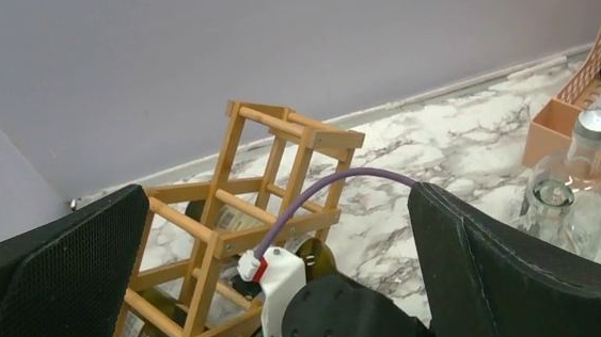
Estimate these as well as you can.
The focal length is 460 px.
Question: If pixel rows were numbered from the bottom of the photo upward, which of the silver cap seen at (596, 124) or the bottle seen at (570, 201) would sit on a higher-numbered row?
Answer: the silver cap

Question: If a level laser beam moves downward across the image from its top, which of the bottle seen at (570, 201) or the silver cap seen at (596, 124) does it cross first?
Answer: the silver cap

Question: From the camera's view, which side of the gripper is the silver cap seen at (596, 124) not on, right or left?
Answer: left

